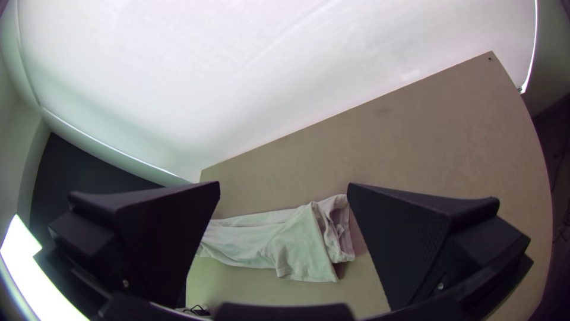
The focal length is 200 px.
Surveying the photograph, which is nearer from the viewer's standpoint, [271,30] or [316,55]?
[271,30]

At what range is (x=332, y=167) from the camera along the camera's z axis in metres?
0.447

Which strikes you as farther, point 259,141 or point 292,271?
point 259,141

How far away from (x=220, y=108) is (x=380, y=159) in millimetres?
441

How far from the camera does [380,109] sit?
411 mm

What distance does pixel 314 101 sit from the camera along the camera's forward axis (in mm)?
517

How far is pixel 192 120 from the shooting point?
2.079ft

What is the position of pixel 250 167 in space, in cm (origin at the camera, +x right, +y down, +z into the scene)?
(-11.1, 10.7, 67.8)

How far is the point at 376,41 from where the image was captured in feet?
1.126

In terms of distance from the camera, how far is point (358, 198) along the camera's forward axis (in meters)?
0.092

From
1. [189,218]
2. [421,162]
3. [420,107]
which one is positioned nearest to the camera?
[189,218]

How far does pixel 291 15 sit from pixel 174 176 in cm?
129.1

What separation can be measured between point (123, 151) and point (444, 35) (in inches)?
59.85

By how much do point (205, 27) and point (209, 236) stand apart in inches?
28.13

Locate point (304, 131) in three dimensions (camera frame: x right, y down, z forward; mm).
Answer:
(57, -11, 559)

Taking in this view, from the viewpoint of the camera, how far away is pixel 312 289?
0.338 metres

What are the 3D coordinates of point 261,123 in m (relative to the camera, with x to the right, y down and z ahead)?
(-0.068, -0.037, 0.618)

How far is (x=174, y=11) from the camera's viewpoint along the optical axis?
0.996 feet

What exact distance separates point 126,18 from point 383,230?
54.0 centimetres

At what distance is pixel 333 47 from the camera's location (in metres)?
0.372

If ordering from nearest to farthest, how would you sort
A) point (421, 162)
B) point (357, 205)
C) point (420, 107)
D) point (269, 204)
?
1. point (357, 205)
2. point (421, 162)
3. point (420, 107)
4. point (269, 204)

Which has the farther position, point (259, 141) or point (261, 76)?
point (259, 141)

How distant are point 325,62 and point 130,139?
0.969m
